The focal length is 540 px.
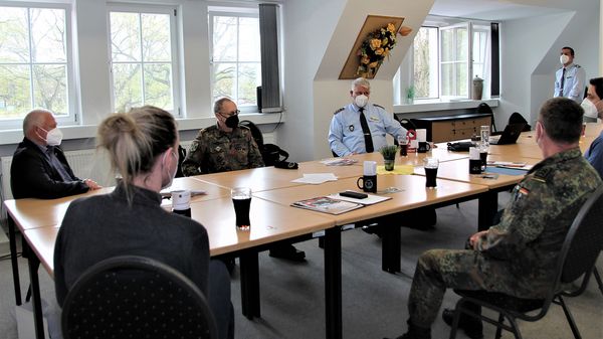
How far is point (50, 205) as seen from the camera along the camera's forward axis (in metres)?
2.66

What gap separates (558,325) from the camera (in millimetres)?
2725

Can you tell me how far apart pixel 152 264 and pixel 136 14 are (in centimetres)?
493

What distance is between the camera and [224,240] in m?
1.95

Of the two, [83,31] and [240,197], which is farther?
[83,31]

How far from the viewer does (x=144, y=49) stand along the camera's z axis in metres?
5.66

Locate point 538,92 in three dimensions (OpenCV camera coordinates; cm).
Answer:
(396, -130, 905)

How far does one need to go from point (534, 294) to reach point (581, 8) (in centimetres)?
772

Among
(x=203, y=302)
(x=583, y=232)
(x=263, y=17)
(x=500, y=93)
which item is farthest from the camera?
(x=500, y=93)

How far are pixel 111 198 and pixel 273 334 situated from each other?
5.14 ft

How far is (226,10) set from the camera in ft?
20.2

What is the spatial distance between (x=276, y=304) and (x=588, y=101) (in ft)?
8.93

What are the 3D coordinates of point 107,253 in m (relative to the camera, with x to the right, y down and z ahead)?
(-0.48, 0.21, 1.33)

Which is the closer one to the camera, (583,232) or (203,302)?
(203,302)

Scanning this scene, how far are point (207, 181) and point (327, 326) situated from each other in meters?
1.29

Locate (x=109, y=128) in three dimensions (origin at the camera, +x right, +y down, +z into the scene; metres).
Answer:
(-0.50, -0.11, 1.40)

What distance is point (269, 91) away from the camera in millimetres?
6328

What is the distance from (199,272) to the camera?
55.1 inches

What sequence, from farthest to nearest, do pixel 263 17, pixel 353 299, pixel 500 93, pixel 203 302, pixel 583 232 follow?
1. pixel 500 93
2. pixel 263 17
3. pixel 353 299
4. pixel 583 232
5. pixel 203 302

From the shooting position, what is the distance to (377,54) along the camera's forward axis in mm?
6117

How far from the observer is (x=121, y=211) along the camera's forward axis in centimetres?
136

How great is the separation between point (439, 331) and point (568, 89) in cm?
655

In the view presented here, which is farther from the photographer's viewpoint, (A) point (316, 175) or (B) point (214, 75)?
(B) point (214, 75)
